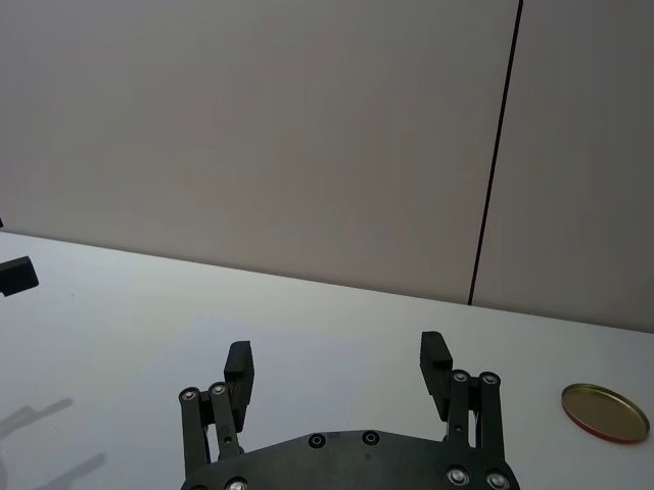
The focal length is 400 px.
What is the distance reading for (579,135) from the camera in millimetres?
473

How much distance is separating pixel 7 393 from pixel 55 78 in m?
0.490

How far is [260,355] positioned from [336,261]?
0.211m

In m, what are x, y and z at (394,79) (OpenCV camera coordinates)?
(0.084, -0.211, 0.509)

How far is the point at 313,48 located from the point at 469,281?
1.240 feet

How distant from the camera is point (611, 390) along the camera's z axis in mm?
395

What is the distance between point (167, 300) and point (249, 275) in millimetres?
125

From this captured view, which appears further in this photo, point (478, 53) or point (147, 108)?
point (147, 108)

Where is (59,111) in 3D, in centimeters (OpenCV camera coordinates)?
(-43.0, -21.3, 63.4)

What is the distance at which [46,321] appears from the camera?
1.515 feet

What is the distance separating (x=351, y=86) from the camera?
1.723 feet

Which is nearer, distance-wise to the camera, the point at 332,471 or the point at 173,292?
the point at 332,471

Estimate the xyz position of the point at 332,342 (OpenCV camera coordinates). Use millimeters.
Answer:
(4, 111, 455)

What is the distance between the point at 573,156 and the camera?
0.480 m

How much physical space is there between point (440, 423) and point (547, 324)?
0.785ft

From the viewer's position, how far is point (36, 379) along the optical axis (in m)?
0.379

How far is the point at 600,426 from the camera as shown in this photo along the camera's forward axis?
1.181ft

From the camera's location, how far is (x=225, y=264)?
649 millimetres

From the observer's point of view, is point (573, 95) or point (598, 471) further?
point (573, 95)

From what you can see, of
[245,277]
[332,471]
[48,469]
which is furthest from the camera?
[245,277]

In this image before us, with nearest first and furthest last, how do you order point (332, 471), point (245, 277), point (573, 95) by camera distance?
1. point (332, 471)
2. point (573, 95)
3. point (245, 277)

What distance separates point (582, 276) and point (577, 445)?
24.6cm

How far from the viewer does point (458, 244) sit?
546 mm
